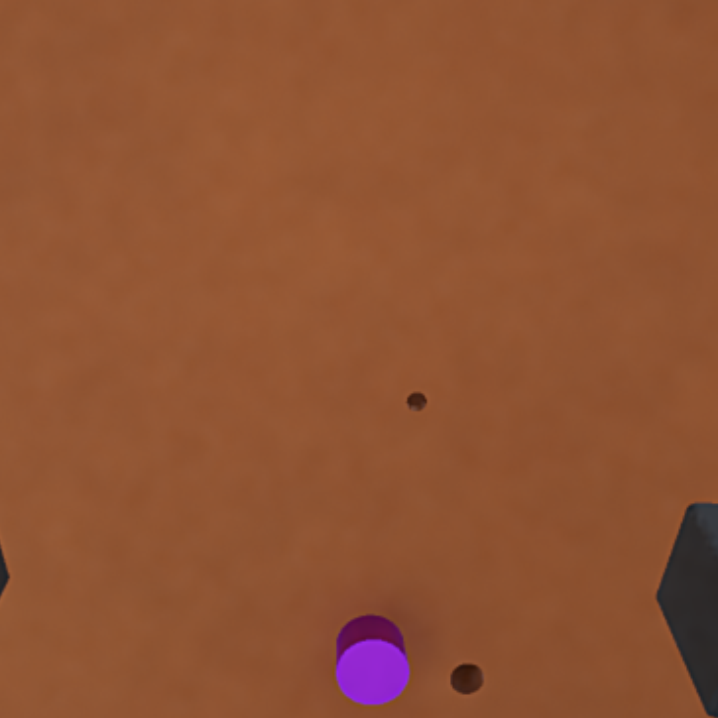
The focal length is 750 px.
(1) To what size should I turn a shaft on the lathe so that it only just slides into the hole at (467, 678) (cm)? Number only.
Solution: 0.8
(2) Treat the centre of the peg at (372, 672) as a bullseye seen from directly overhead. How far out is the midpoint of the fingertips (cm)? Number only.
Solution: 6.0
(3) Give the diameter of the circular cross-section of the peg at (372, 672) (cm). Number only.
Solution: 1.6
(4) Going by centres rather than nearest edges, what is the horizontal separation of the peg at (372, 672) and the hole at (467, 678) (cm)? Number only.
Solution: 2.5
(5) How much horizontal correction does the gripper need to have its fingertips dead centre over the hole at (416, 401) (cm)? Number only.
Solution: 1.9
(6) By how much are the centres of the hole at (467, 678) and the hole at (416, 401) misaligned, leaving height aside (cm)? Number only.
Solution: 7.0
